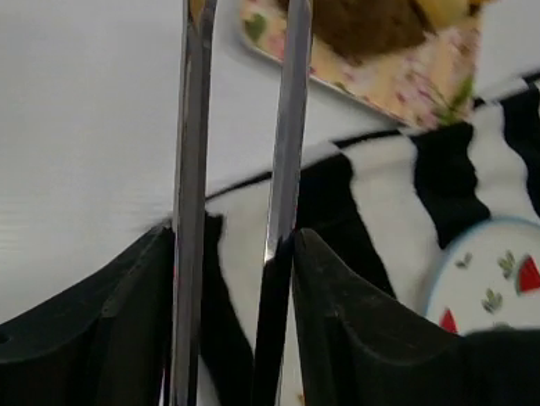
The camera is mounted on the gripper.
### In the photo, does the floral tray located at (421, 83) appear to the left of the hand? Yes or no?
no

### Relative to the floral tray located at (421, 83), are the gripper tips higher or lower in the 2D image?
The gripper tips are lower in the 2D image.

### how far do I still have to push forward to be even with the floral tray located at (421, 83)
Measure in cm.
I'd say 25.3 cm.

